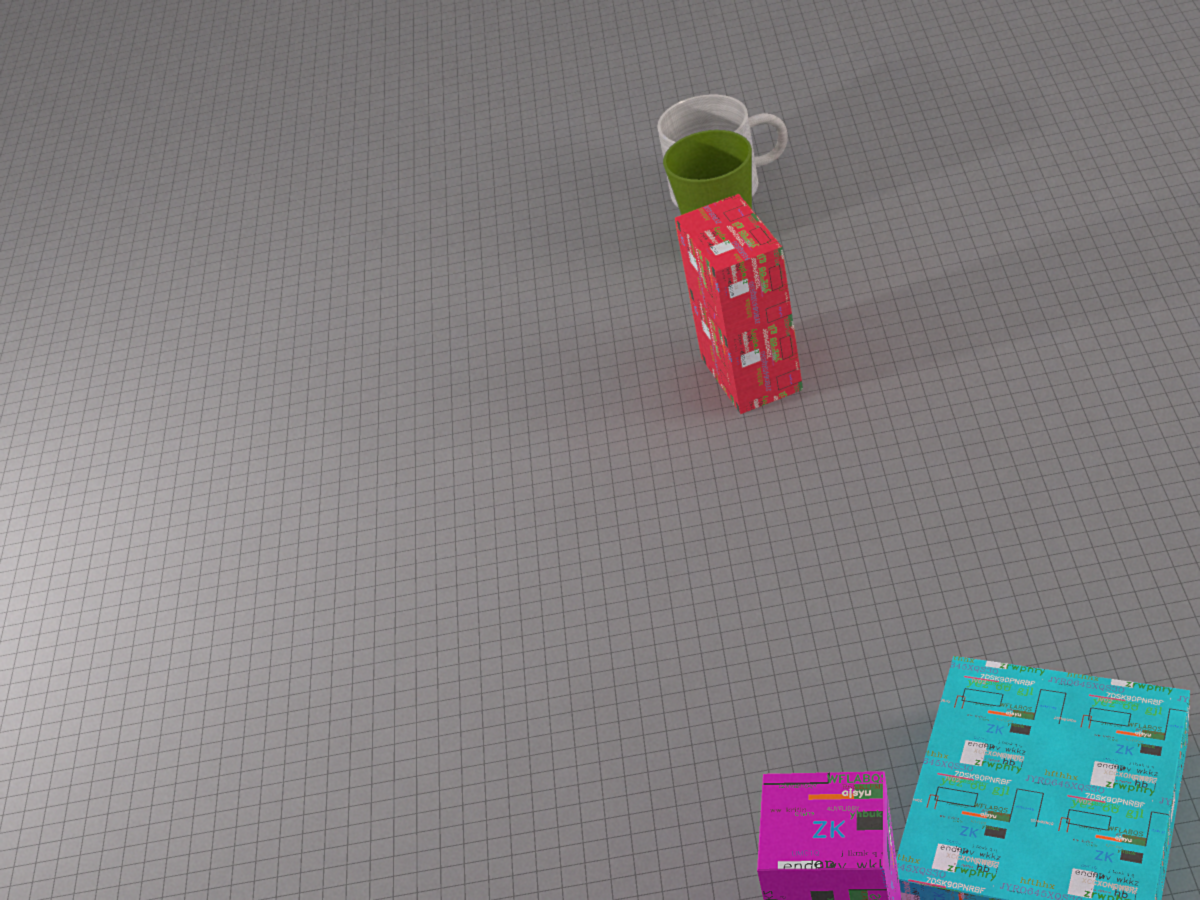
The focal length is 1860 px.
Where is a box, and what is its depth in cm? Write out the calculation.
Position in the image: (740, 302)
Endpoints: (722, 200), (761, 405)
Size in pixels = sqrt((761 - 722)^2 + (405 - 200)^2) = 209 px
Physical size ≈ 18.4 cm
Depth = focal length * physical size / size in pixels = 1860 * 18.4 / 209 = 163.8 cm
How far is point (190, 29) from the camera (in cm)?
237.4
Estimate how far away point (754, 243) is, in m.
1.553
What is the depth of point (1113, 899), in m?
1.159
